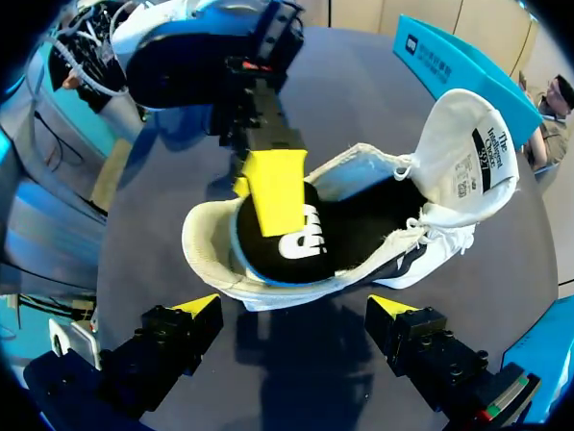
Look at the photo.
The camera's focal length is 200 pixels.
- more remote of the spot at (323, 365) and the spot at (338, 181): The spot at (323, 365)
- depth reading for the spot at (262, 261): 9.6 centimetres
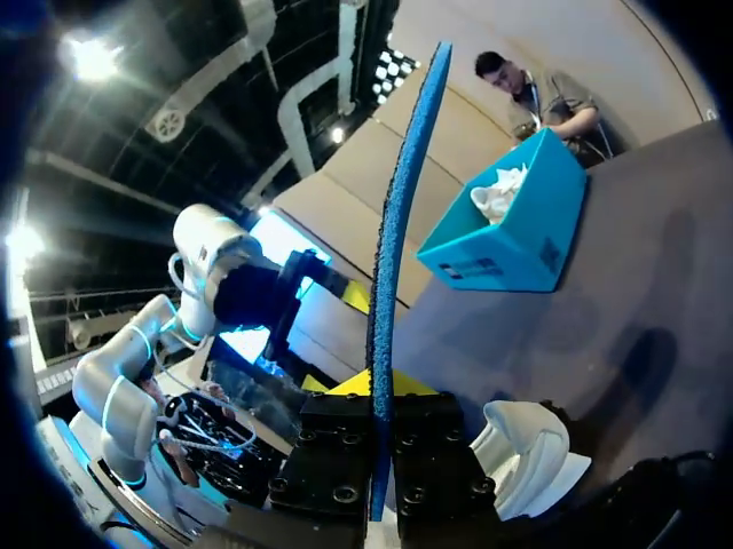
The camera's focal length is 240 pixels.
- more remote of the spot at (432, 158) and the spot at (283, 187): The spot at (283, 187)
- depth reading for the spot at (338, 341): 202.9 centimetres
